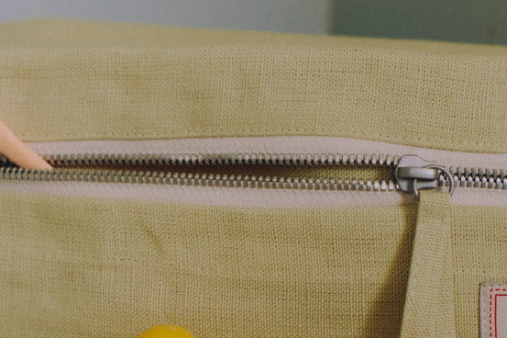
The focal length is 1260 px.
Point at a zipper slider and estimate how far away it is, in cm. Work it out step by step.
Position in the image: (422, 175)
Edges: (395, 170), (455, 182)
Span in the image = √((455 - 395)² + (182 - 170)²) = 61 px
Real span ≈ 2.2 cm
Distance = focal length × real span / span in the image = 1260 × 2.2 / 61 = 45.4 cm
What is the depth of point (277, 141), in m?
0.46
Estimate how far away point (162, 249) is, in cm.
46.8
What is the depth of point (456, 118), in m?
0.46
